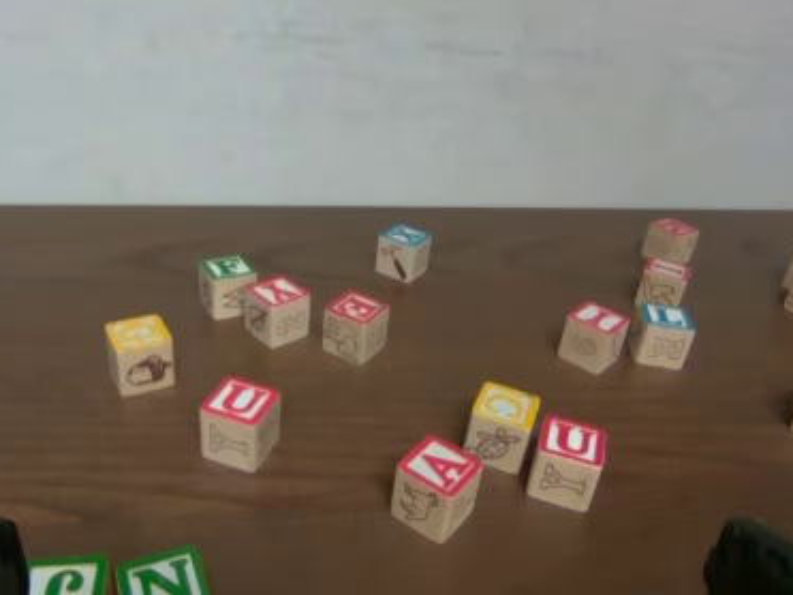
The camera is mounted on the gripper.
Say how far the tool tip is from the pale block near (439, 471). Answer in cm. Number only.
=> 21.7
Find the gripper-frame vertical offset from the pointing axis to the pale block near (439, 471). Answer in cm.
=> down: 12.5
